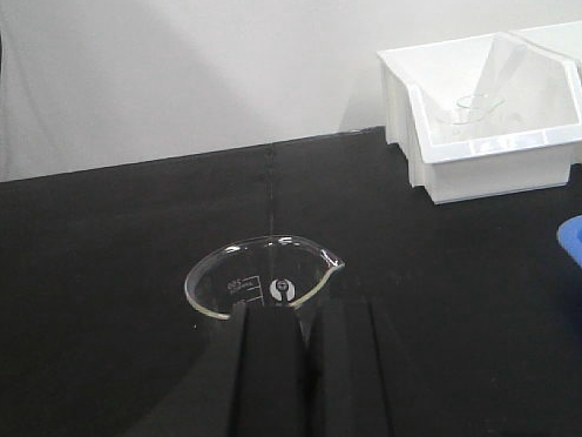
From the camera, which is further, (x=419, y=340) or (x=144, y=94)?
(x=144, y=94)

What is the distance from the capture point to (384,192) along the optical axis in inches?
23.43

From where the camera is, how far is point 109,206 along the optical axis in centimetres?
67.1

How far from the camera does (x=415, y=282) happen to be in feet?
1.455

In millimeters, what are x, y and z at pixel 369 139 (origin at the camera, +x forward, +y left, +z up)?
(743, -101, 103)

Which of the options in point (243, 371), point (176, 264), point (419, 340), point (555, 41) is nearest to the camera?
point (243, 371)

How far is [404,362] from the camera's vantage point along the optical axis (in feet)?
0.307

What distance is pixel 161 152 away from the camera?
796 mm

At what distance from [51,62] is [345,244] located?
48.0 centimetres

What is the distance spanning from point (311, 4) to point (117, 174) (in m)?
0.335

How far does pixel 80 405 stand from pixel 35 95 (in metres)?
0.510

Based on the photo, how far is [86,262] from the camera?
0.558 meters

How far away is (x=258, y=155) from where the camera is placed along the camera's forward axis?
74.9cm

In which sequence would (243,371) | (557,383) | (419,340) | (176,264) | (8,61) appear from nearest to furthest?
(243,371) < (557,383) < (419,340) < (176,264) < (8,61)

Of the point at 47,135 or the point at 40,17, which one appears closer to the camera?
the point at 40,17

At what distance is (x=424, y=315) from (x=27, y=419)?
0.883 ft

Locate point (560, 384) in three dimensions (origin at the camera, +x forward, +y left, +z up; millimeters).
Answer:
(332, -154, -95)

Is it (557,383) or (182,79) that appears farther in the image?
(182,79)

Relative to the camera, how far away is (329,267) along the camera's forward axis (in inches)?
12.24

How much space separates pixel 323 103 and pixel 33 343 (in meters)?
0.472

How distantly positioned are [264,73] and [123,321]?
411mm

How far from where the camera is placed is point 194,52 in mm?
740

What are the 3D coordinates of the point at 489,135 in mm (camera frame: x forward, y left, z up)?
(645, -225, 94)
